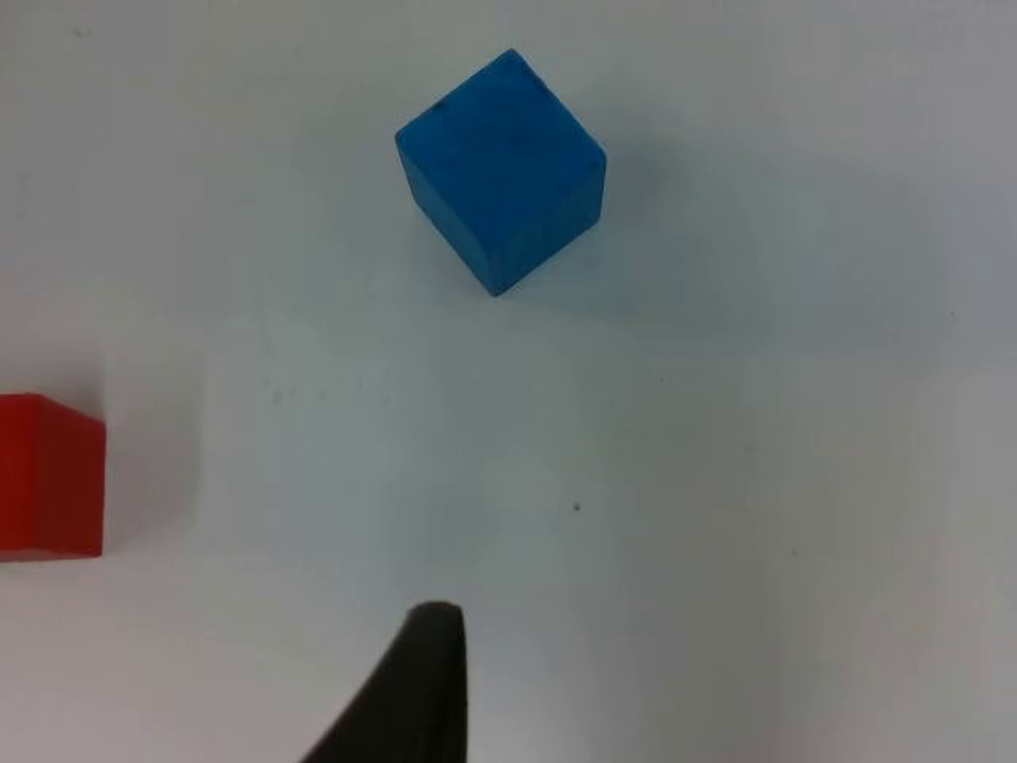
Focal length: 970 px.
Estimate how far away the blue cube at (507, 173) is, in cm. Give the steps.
Actual span ≈ 6.6 cm
Opposite edges: (448, 94), (562, 247)
Span in pixels = sqrt((562 - 448)^2 + (247 - 94)^2) = 191 px
Depth = focal length * actual span / span in pixels = 970 * 6.6 / 191 = 33.5 cm
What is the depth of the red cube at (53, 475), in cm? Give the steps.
Actual span ≈ 5.0 cm
Opposite edges: (53, 399), (53, 558)
Span in pixels = 558 - 399 = 159 px
Depth = focal length * actual span / span in pixels = 970 * 5.0 / 159 = 30.5 cm
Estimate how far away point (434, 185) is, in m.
0.31
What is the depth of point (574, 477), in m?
0.34
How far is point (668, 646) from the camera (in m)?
0.32
